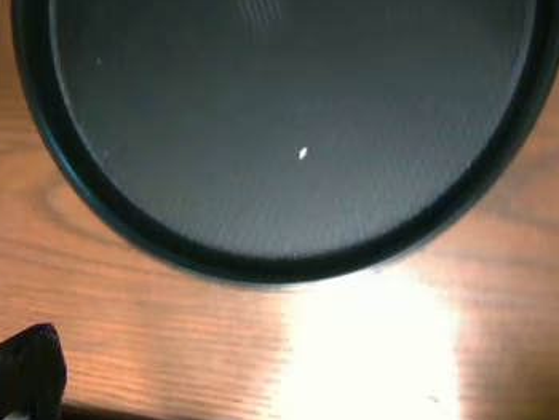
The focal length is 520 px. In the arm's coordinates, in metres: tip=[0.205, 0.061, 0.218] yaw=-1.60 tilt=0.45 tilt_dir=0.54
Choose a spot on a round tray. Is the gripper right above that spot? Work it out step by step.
Round tray: at (291, 45)
Spot straight below the gripper: (424, 216)
Offset right in the picture ≈ -0.085 m
Offset up in the picture ≈ 0.105 m
Picture right, in the arm's axes = (cos(yaw), sin(yaw)) = (cos(-1.60), sin(-1.60)) = (-0.029, -1.000)
Picture up, in the arm's axes = (-sin(yaw), cos(yaw)) = (1.000, -0.029)
Move = offset right × picture right + offset up × picture up = -0.085 × (-0.029, -1.000) + 0.105 × (1.000, -0.029) = (0.107, 0.082) m
Goal = tip + move = (0.205, 0.061) + (0.107, 0.082) = (0.312, 0.143) m
Length of the move = √(0.107² + 0.082²) = 0.135 m
Lined up (within 0.02 m)? 0.135 ≥ 0.02, so no
